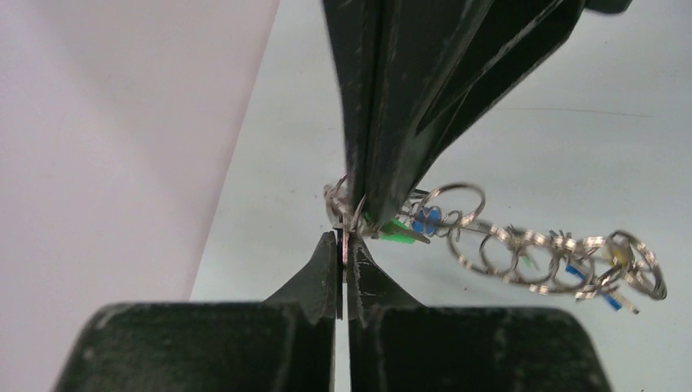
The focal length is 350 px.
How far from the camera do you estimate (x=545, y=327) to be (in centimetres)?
3.3

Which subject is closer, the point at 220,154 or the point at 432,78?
the point at 432,78

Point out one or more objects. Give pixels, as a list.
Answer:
- keyring (333, 198)

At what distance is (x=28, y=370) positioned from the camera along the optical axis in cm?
51.8

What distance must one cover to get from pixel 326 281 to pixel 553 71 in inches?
14.65

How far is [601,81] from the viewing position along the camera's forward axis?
0.329 metres

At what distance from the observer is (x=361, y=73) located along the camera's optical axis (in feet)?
0.248

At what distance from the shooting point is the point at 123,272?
23.08 inches

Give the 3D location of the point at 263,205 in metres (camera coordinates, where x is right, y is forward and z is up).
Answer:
(-0.143, 0.593, -0.015)

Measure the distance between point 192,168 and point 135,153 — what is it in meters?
0.096

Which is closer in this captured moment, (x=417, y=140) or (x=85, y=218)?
(x=417, y=140)

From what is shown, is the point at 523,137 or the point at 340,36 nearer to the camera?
the point at 340,36

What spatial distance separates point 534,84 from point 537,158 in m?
0.080

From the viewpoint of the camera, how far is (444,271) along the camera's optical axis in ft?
1.264

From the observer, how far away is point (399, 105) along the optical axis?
0.244ft

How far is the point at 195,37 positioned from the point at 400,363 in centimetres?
68.5

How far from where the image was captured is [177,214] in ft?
2.082

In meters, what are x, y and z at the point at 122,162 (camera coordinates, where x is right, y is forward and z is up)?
(-0.359, 0.553, 0.053)
